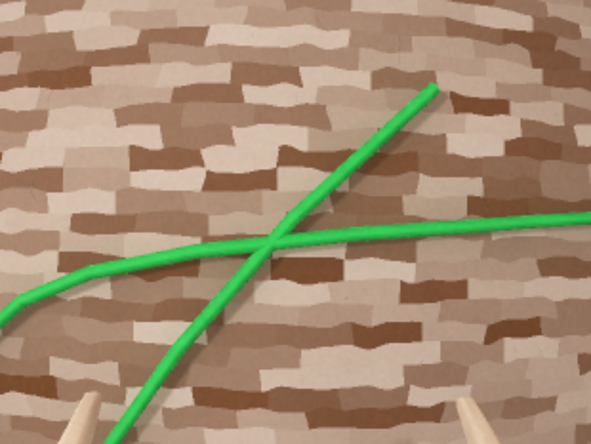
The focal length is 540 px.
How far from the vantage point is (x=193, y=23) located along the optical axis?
0.23 meters

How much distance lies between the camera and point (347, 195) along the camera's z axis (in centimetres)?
23.5

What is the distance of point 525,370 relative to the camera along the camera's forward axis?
0.24 m

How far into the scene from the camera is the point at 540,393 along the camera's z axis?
0.24 metres

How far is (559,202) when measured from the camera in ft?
0.80

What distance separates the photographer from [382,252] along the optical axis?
0.24m

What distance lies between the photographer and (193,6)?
23.3 cm

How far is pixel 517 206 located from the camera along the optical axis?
0.24 metres
